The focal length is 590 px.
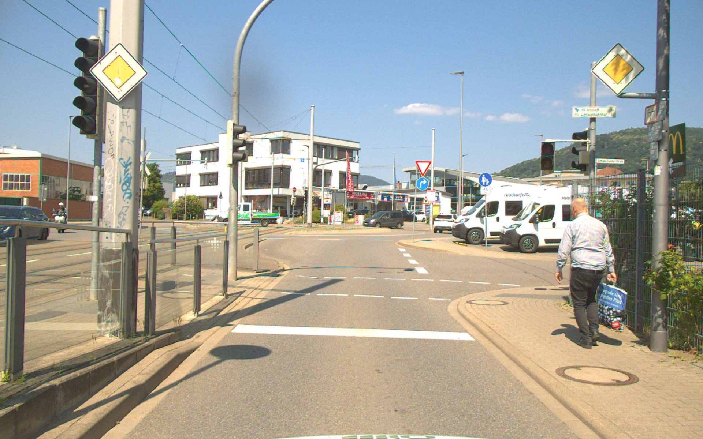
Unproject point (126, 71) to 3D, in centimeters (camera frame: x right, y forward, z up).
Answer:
(-230, 591, 138)

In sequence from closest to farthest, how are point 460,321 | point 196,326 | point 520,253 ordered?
point 196,326 < point 460,321 < point 520,253

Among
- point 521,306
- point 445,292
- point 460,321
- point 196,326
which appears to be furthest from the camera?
point 445,292

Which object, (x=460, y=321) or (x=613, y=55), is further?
(x=460, y=321)

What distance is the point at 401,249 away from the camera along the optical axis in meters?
25.2

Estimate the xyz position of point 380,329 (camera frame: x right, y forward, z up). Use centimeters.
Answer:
(32, 793, -146)

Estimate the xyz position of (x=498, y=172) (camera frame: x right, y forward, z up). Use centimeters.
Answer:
(610, 2563, 182)

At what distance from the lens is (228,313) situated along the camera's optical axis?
8.72 metres

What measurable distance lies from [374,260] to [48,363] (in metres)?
15.2

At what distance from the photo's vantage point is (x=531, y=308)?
386 inches

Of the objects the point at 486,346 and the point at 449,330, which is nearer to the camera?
the point at 486,346

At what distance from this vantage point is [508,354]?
22.3ft

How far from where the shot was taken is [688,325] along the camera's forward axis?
6.69 metres

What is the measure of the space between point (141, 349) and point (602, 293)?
5163mm

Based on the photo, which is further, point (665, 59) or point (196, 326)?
point (196, 326)

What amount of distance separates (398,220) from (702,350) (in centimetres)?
5537

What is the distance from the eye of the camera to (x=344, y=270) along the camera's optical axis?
1559 cm

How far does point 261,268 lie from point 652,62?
10.7m

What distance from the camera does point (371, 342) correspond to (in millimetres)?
7047

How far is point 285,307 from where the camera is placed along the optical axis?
9.56 metres

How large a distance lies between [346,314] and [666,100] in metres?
5.13

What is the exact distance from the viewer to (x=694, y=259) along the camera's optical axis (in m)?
6.61

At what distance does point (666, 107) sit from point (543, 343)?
2.91m
